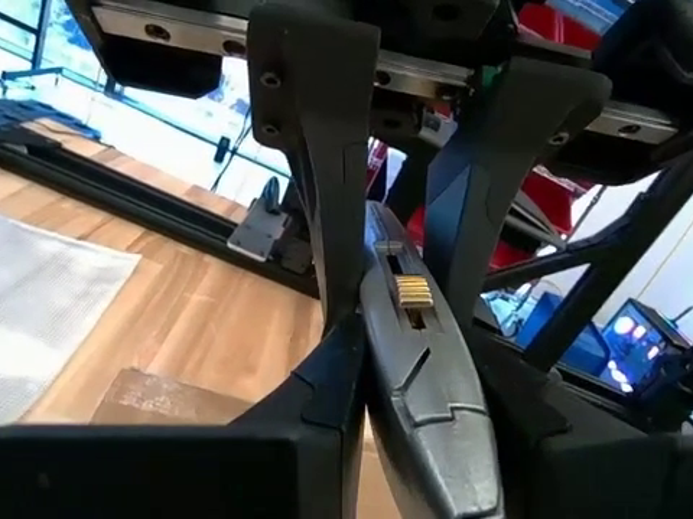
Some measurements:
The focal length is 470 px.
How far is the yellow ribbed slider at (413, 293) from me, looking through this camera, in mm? Somewhere near 96 mm.
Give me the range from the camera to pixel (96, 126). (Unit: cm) I'd say 276.4 cm.
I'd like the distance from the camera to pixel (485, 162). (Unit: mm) The camera is 121 mm from pixel (485, 162).
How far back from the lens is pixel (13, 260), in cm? Around 42.5 cm.
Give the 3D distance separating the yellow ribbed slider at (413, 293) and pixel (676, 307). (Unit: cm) Approximately 298.1 cm.
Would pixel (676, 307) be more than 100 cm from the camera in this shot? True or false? True
